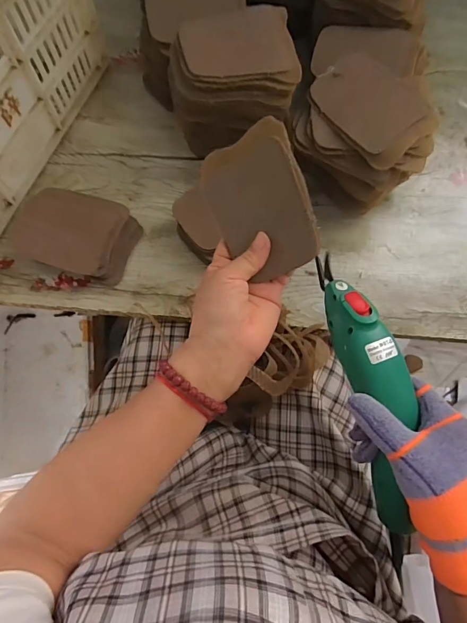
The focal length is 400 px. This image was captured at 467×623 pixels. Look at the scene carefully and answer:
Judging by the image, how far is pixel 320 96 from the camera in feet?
1.390

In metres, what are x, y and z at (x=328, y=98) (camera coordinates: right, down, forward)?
(0.101, -0.226, 0.421)

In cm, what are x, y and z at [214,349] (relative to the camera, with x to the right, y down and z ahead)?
(-1.5, 3.0, 30.9)

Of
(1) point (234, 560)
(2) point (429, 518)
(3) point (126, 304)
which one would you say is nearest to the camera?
(1) point (234, 560)

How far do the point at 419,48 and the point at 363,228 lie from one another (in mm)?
227

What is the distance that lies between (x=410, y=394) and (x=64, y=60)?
1.788ft

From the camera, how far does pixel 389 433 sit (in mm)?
284

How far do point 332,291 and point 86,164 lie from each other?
38.4 centimetres

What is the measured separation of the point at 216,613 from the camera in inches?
7.55

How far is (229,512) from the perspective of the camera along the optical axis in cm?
33.6

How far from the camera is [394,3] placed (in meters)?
0.477

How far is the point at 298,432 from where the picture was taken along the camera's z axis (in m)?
0.449

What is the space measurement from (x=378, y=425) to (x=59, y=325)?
0.878 m

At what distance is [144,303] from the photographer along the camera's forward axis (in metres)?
0.457

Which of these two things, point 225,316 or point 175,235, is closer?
point 225,316

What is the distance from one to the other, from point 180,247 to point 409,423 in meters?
0.316

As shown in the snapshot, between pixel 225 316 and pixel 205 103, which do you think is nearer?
pixel 225 316

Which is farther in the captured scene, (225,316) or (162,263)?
(162,263)

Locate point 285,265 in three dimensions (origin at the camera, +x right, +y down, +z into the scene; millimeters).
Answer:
(46, -41, 351)

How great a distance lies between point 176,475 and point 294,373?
0.171 m

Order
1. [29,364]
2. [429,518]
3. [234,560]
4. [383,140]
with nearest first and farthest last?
1. [234,560]
2. [429,518]
3. [383,140]
4. [29,364]

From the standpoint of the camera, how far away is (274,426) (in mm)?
465

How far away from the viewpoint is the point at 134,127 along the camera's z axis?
0.535 meters
